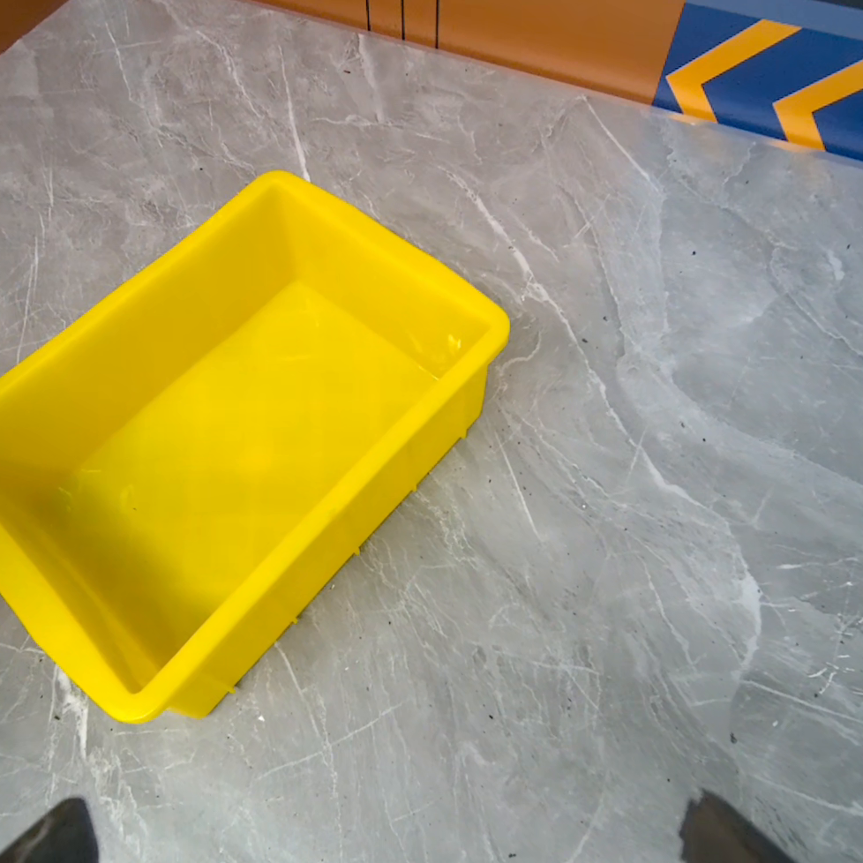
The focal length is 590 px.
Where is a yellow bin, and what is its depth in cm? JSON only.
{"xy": [188, 458], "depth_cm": 35.1}
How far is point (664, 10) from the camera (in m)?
0.449
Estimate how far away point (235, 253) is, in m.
0.350
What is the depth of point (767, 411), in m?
0.347
